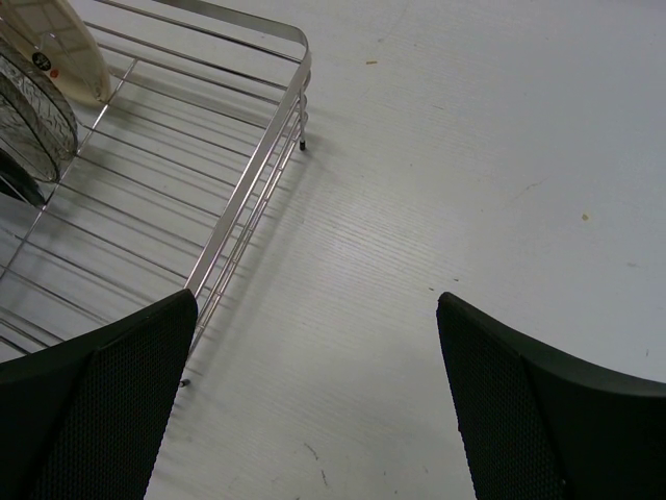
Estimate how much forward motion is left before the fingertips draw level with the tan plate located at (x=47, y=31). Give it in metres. About 0.293 metres.
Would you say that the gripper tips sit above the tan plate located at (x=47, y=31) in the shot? No.
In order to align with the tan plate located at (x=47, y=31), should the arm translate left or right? Left.
